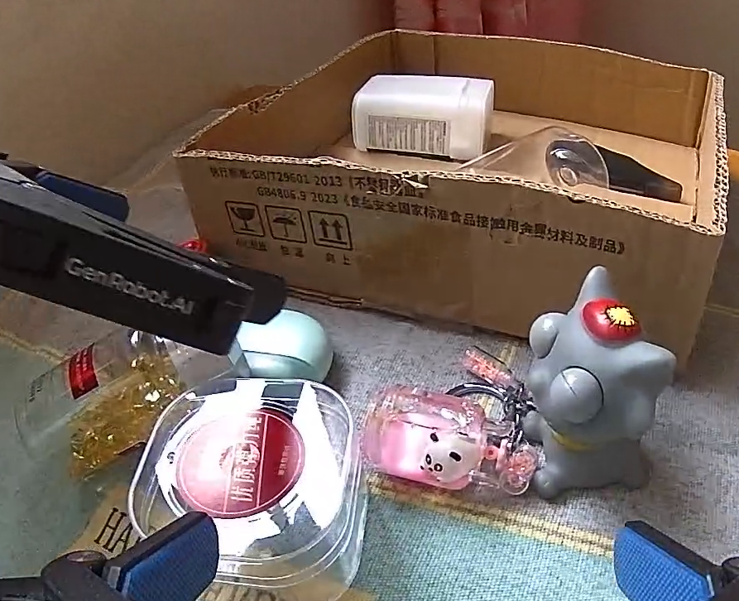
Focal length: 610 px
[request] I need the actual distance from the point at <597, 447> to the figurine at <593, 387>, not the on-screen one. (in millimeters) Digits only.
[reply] 34
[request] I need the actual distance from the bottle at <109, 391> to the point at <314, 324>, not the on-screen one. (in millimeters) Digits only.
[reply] 92
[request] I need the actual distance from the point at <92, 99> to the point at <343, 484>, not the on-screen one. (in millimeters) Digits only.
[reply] 384
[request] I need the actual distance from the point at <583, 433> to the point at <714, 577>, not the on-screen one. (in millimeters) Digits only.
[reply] 100
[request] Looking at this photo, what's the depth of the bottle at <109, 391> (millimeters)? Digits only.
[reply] 221
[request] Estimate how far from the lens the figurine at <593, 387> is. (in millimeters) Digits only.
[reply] 173
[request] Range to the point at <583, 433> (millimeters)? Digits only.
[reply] 181
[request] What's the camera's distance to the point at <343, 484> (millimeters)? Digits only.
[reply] 183
